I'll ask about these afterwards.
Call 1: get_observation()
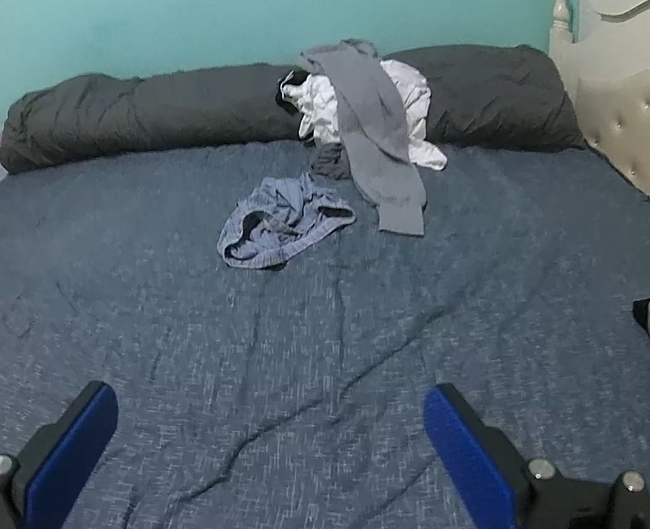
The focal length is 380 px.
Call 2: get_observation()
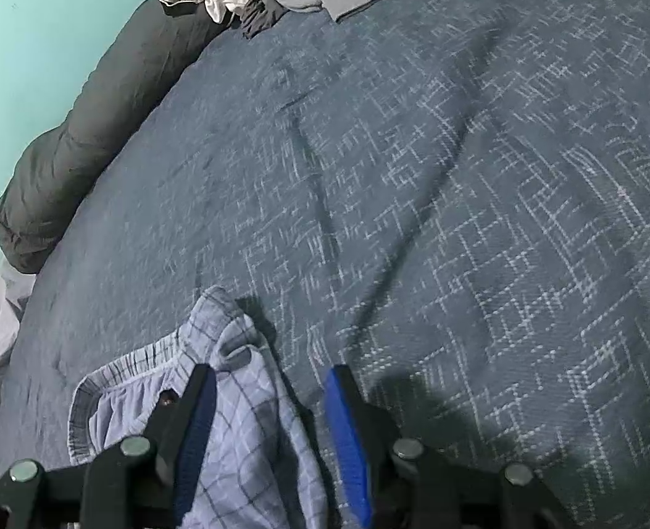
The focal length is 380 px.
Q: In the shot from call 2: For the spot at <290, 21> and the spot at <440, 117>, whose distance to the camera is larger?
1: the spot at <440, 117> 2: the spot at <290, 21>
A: 2: the spot at <290, 21>
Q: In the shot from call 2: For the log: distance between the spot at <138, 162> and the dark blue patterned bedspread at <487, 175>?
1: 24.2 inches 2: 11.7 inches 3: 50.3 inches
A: 1: 24.2 inches
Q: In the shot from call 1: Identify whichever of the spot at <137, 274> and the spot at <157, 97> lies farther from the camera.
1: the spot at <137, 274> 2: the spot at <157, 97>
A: 2: the spot at <157, 97>
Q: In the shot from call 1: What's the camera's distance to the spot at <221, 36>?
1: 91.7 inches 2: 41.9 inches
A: 2: 41.9 inches
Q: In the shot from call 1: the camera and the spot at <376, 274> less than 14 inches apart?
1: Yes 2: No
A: 2: No
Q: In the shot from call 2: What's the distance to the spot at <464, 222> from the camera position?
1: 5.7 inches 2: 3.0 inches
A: 1: 5.7 inches
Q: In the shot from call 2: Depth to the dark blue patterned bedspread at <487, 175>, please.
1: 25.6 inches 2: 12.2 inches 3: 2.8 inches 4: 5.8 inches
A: 4: 5.8 inches
